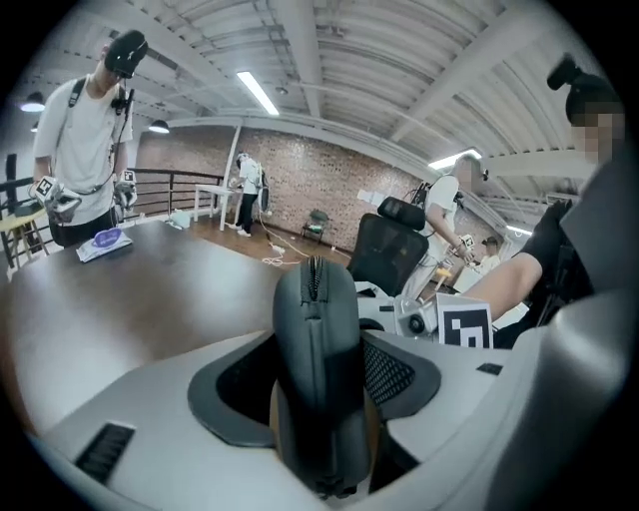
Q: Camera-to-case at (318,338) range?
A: I'd estimate 0.09 meters.
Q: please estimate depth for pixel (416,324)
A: Estimated at 0.13 meters.
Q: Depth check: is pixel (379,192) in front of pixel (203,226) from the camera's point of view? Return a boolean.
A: false
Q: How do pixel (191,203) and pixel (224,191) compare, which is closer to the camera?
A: The nearer one is pixel (224,191).
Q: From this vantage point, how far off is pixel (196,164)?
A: Somewhere near 3.33 meters.
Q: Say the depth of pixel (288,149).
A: About 3.20 meters.
